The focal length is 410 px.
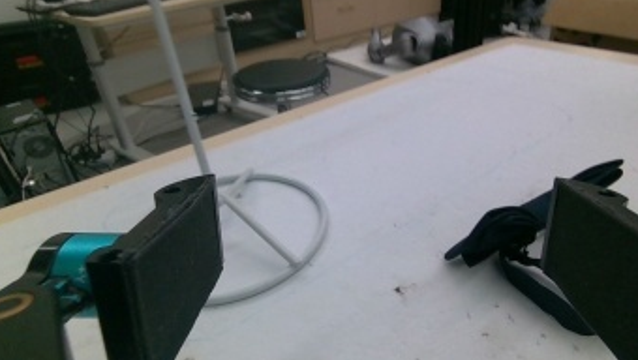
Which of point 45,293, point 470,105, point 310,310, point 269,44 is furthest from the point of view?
point 269,44

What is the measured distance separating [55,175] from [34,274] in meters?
1.644

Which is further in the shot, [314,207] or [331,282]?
[314,207]

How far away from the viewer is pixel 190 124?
0.236 m

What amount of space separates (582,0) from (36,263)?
189.5cm

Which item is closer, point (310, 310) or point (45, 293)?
point (45, 293)

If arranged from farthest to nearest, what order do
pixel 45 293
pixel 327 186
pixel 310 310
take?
pixel 327 186, pixel 310 310, pixel 45 293

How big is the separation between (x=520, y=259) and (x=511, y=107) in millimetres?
247

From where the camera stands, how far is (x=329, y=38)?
3.022 meters

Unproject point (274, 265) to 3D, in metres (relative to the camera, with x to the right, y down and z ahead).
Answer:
(-0.027, 0.053, 0.257)

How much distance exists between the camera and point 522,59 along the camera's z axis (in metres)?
0.547

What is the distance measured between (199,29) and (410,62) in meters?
1.313

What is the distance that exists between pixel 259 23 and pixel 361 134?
2.548m

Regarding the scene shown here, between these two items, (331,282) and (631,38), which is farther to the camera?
(631,38)

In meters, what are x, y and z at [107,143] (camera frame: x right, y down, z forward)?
(-0.967, -0.168, 1.921)

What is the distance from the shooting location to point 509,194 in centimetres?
29.3

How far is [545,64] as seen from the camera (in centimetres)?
52.4

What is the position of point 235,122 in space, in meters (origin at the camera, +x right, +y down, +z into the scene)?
(-0.425, -0.293, 2.115)

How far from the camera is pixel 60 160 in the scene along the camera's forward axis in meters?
1.469

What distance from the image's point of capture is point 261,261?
0.858 feet

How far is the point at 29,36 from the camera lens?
222.7cm

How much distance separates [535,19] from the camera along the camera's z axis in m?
3.277

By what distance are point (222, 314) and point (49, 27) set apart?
2.588 metres
